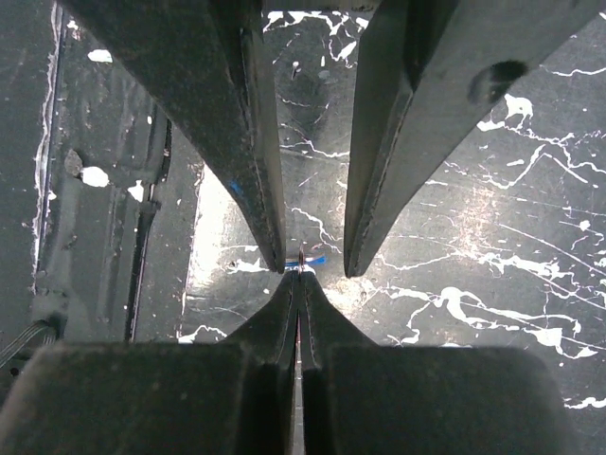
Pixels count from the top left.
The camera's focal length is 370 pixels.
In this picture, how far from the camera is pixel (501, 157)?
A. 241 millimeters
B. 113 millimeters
A
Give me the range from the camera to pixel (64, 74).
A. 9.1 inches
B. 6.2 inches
A
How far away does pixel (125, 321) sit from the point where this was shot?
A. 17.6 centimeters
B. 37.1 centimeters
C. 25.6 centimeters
C
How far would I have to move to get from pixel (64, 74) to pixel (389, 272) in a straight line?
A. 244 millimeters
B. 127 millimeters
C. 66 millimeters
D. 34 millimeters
A
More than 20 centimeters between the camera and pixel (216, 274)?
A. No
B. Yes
B
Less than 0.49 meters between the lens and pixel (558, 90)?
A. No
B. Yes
B
